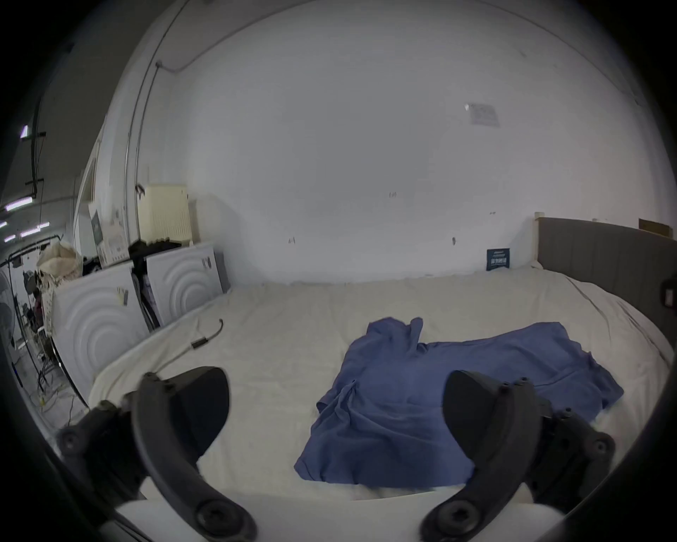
deeper object, the spot at pixel (339, 414) vs the spot at pixel (230, 110):
The spot at pixel (230, 110).
distance camera to the spot at pixel (208, 152):
48.1 in.
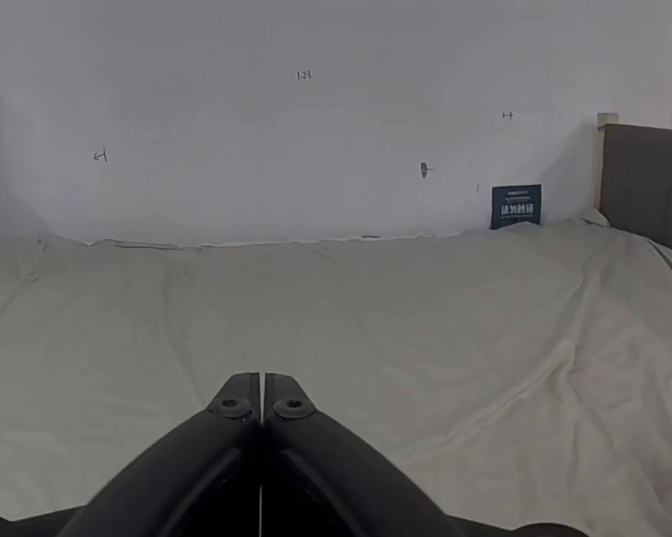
deeper object, the spot at pixel (488, 200) vs the spot at pixel (24, 417):
The spot at pixel (488, 200).
distance camera to the spot at pixel (4, 148):
42.6 in.
